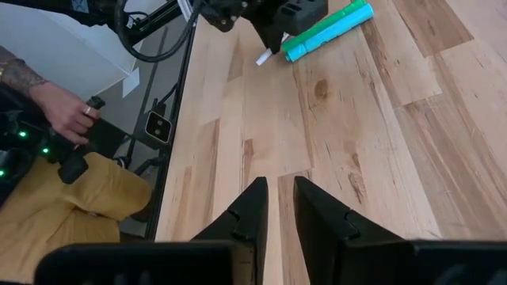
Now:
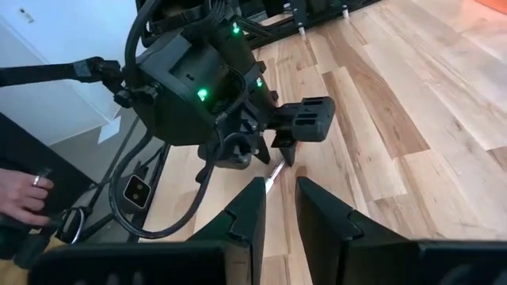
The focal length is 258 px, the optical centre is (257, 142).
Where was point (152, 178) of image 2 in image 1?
[171, 114]
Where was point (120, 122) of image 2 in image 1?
[138, 73]
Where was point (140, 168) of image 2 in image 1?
[158, 105]
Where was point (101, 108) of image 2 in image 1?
[118, 61]
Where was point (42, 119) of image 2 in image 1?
[67, 79]
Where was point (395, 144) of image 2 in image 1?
[429, 41]
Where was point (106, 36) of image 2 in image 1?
out of view
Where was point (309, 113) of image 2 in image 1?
moved
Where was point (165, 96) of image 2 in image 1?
moved
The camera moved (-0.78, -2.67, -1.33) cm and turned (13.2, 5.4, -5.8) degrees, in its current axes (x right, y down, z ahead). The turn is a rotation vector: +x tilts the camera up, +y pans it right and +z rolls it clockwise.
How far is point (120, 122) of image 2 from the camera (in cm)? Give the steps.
Match in image 1: (138, 73)
Lens distortion: small
With the camera's turn undone = (138, 73) rotated by (-13.2, -5.4, 5.8) degrees = (117, 119)
Disparity in x = 117 - 120 = -3 px, too small to triangulate
Depth ~ 293.5 cm
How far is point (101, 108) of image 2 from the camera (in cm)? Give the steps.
Match in image 1: (118, 61)
Lens distortion: small
With the camera's turn undone = (118, 61) rotated by (-13.2, -5.4, 5.8) degrees = (99, 106)
Disparity in x = 99 - 101 = -2 px, too small to triangulate
Depth ~ 298.0 cm
